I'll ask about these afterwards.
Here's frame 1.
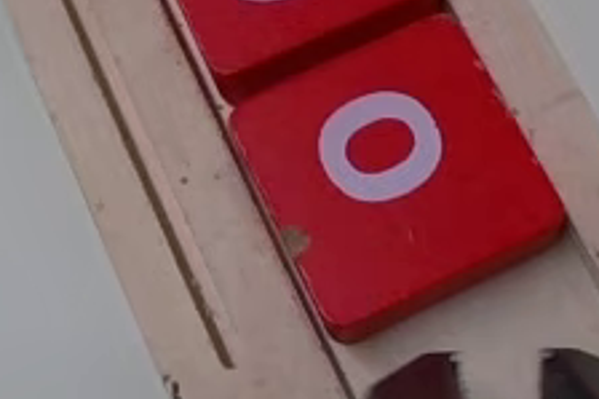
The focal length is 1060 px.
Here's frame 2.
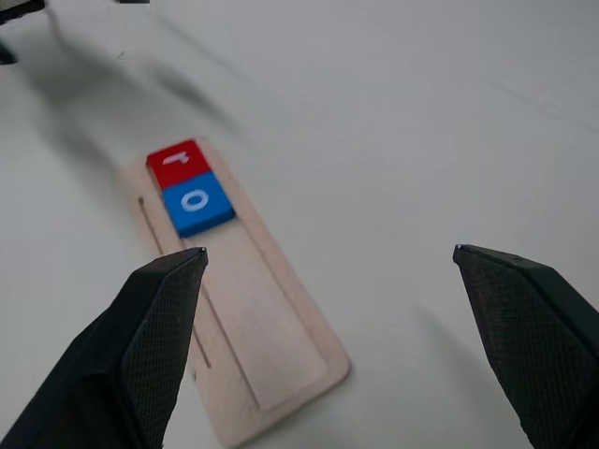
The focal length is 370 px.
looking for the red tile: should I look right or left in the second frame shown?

Left

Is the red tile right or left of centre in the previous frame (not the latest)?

Right

